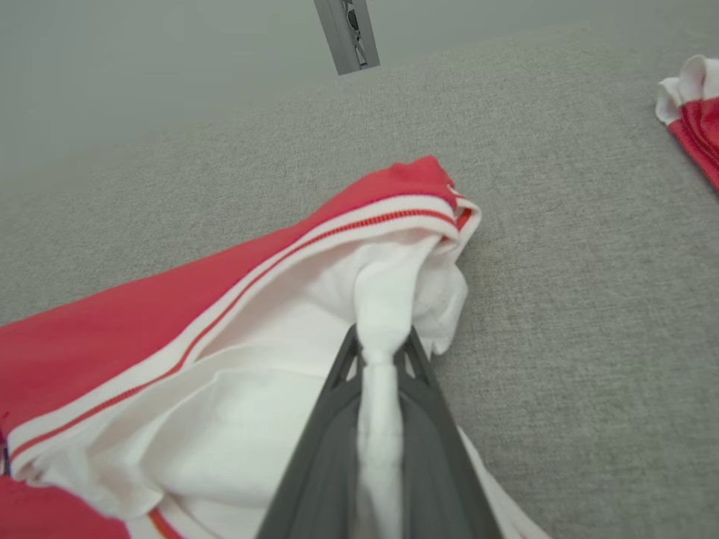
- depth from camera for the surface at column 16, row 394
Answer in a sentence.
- In this image, the depth of the surface at column 16, row 394 is roughly 14.8 cm.
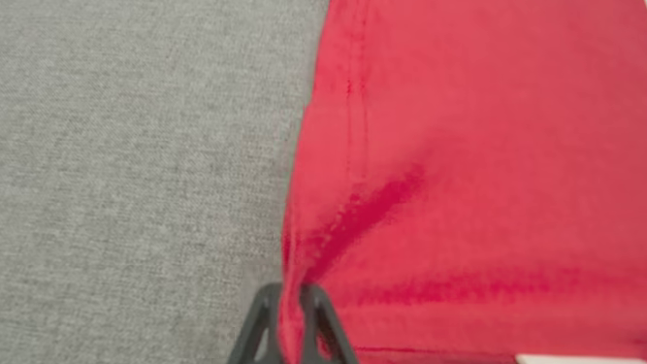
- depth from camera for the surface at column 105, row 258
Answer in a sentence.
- In this image, the depth of the surface at column 105, row 258 is roughly 12.4 cm.
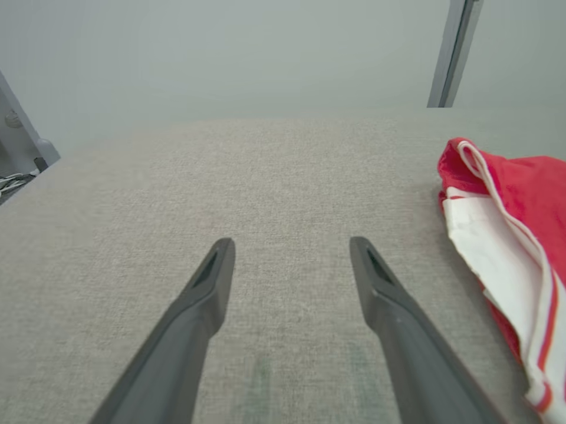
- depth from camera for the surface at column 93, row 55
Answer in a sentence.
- In this image, the depth of the surface at column 93, row 55 is roughly 63.1 cm.
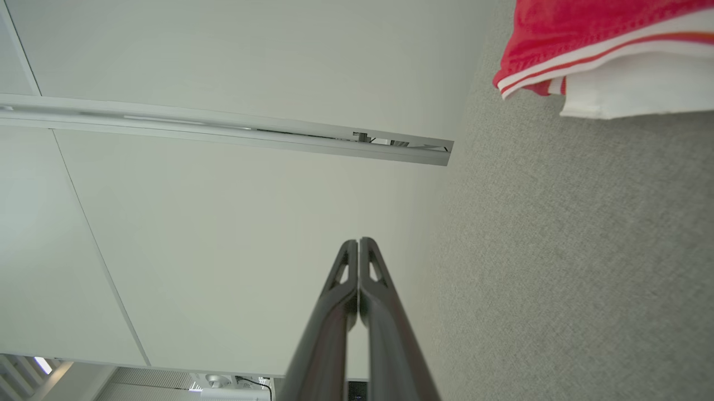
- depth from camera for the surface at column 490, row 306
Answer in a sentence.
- In this image, the depth of the surface at column 490, row 306 is roughly 23.2 cm.
